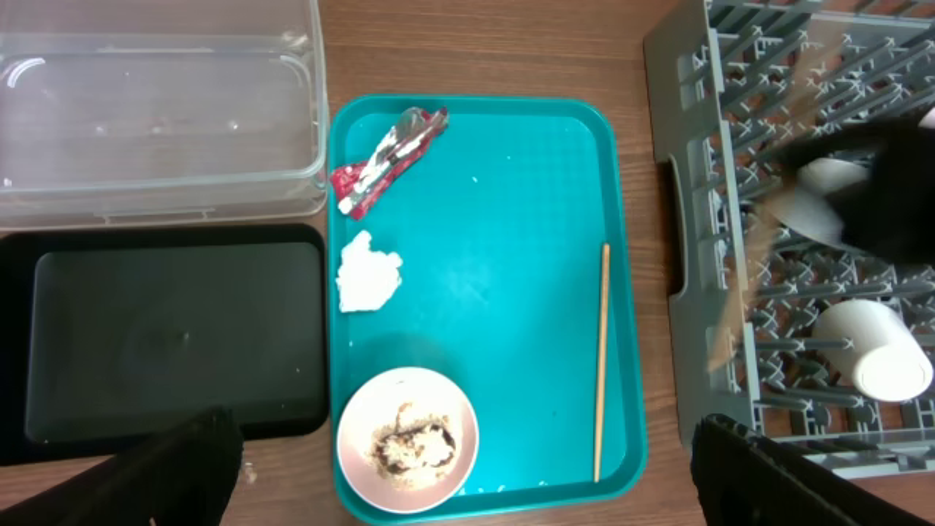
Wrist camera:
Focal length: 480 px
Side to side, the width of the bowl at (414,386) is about 12 cm.
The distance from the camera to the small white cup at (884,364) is 42 cm.
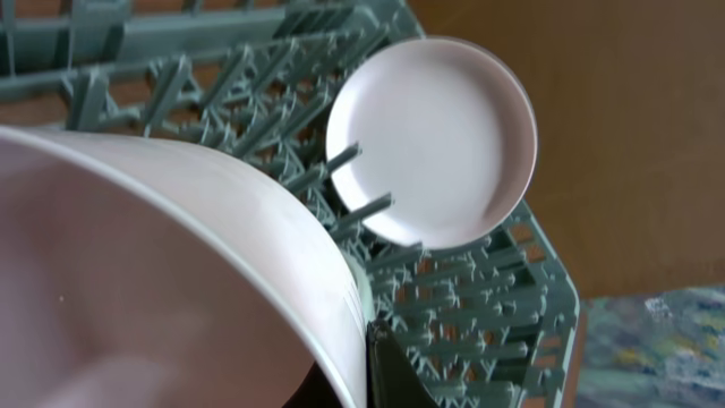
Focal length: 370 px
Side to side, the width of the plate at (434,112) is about 18 cm.
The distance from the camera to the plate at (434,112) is 34 cm.
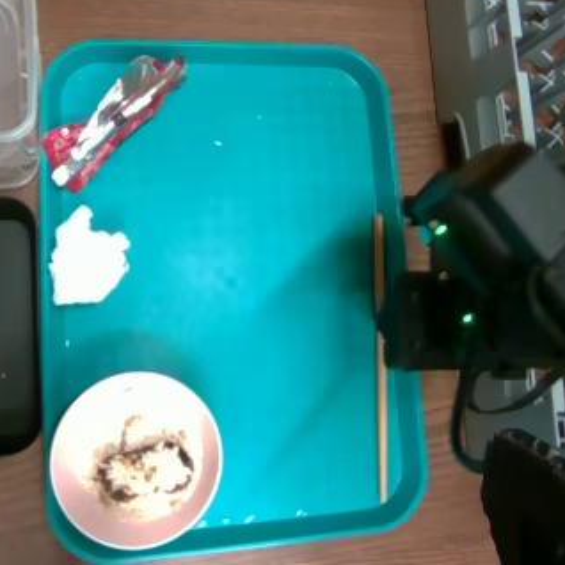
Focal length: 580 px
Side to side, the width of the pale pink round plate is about 12 cm.
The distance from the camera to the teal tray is 50 cm.
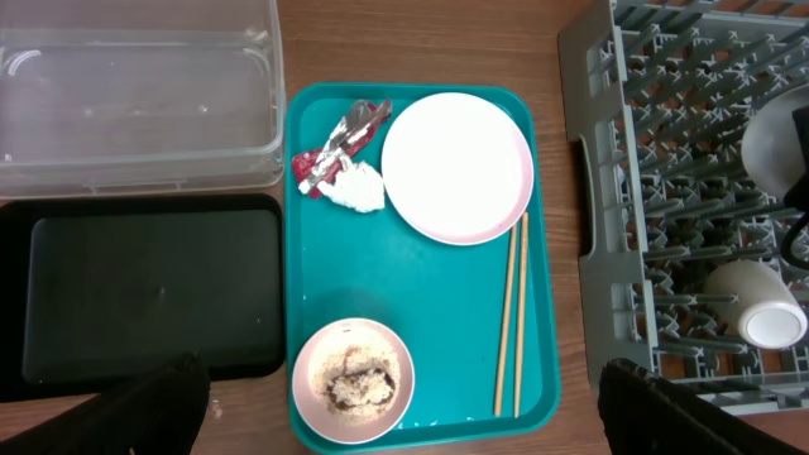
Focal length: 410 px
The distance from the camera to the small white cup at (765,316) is 42 cm.
